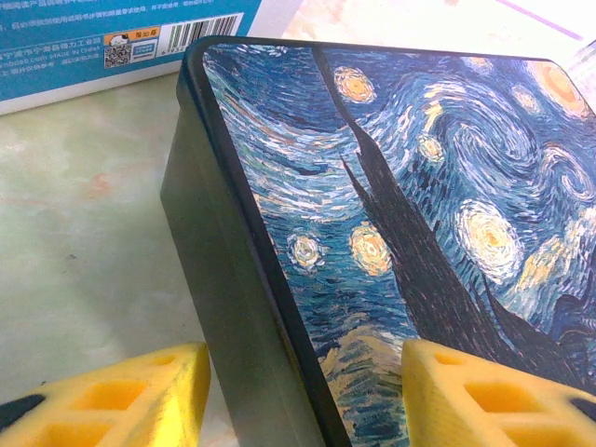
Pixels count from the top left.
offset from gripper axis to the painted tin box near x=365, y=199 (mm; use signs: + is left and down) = -18, -26
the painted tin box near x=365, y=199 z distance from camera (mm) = 108
